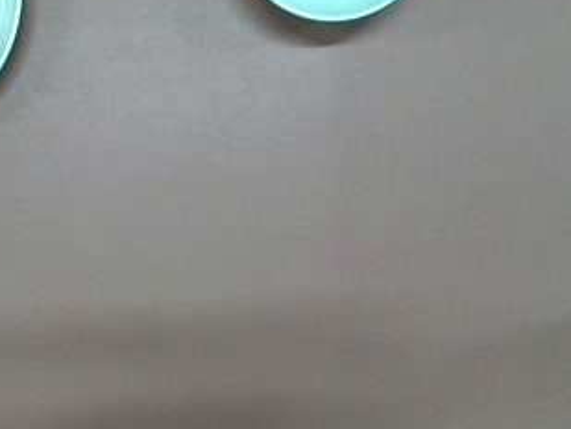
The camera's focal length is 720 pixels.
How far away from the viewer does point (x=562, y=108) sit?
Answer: approx. 57.6 cm
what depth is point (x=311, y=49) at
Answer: approx. 54.6 cm
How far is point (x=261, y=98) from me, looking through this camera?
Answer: approx. 54.3 cm
